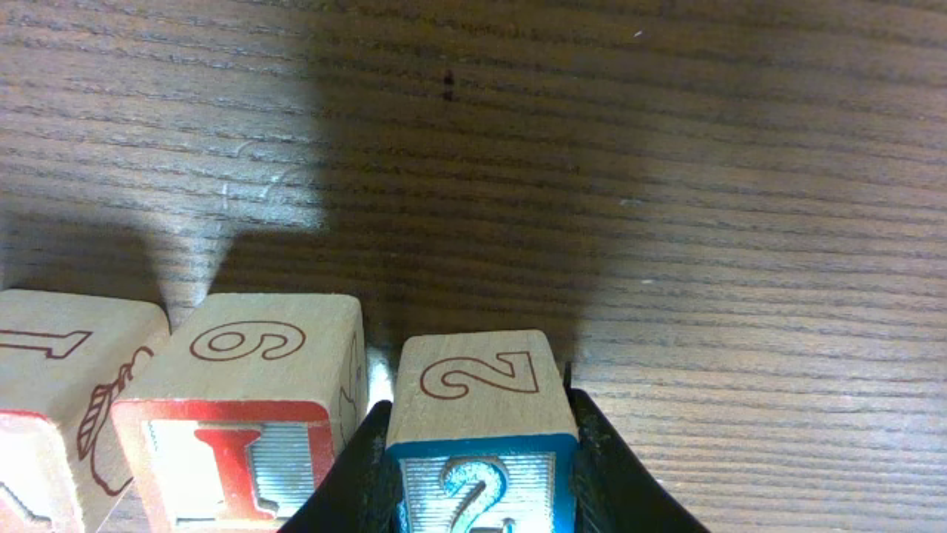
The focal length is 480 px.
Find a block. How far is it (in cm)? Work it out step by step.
Position in the image: (481, 430)
Opposite edges: (389, 431), (576, 431)
Apparent size = 576 - 389 = 187 px
Physical size ~ 3.1 cm
Depth = focal length * physical size / apparent size = 480 * 3.1 / 187 = 8.0 cm
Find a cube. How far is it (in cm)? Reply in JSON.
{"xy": [241, 413], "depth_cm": 6.9}
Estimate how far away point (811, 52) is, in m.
0.078
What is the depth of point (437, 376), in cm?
9.1
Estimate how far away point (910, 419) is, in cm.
11.6
